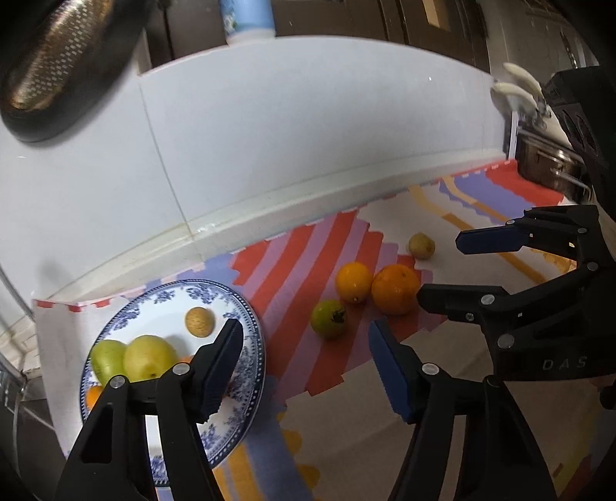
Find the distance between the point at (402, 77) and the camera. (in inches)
Around 9.5 inches.
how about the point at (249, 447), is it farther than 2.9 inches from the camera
yes
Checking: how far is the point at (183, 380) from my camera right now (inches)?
Looks like 2.7 inches.
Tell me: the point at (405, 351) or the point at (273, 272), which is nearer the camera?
The point at (405, 351) is the nearer one.
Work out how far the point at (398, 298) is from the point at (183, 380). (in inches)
Approximately 6.1 inches.
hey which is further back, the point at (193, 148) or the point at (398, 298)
The point at (193, 148), I'd say.
